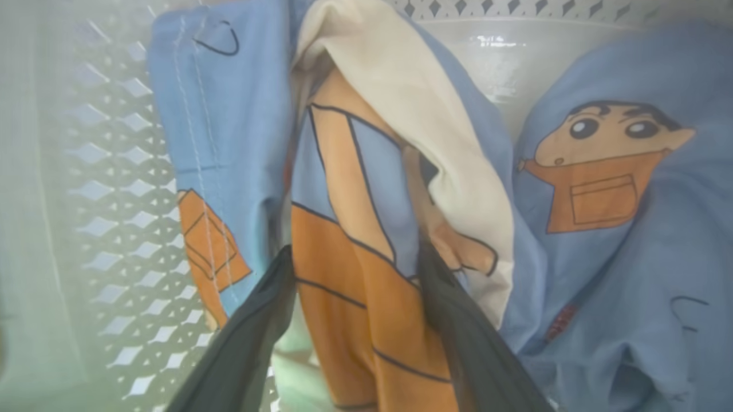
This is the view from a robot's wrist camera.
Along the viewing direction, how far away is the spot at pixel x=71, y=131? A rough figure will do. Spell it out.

Four inches

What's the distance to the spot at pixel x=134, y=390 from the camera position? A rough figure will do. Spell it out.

Five inches

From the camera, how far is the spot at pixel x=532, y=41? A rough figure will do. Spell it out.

Five inches

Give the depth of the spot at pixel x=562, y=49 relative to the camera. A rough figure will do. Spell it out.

Five inches

